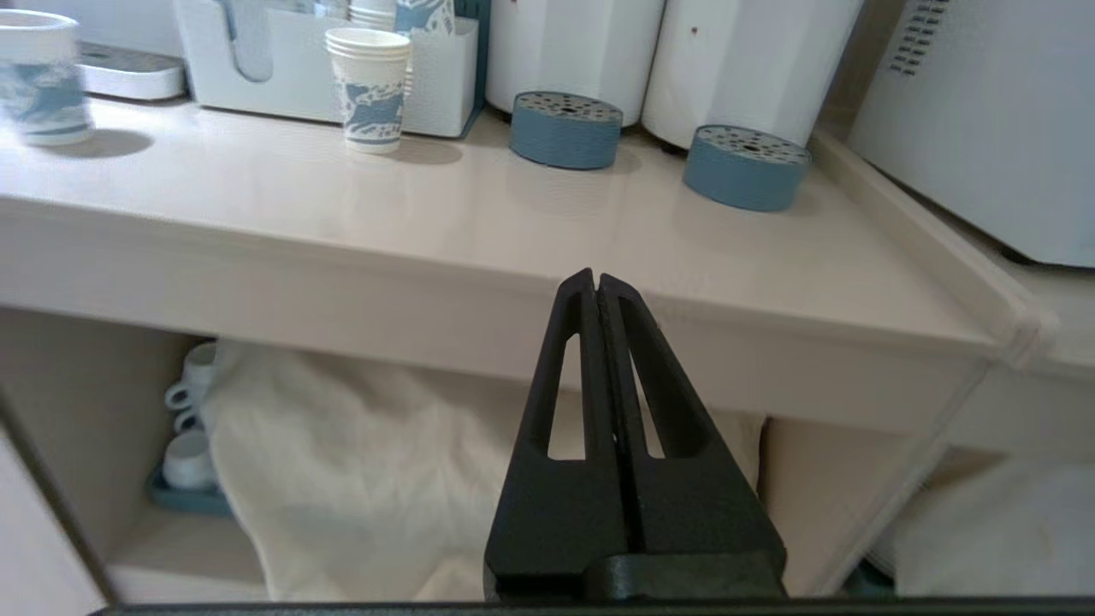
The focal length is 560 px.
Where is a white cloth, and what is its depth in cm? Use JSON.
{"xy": [363, 446], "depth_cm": 66.9}
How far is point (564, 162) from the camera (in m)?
0.57
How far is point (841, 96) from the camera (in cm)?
92.4
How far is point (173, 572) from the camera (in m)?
0.67
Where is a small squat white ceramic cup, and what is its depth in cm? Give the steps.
Pixel: (188, 460)
Edges: (180, 435), (193, 490)
Size in the image = √((193 - 180)² + (490 - 435)²) = 57 px
Real size ≈ 7.2 cm
Depth = focal length · real size / size in the image = 560 · 7.2 / 57 = 70.7 cm
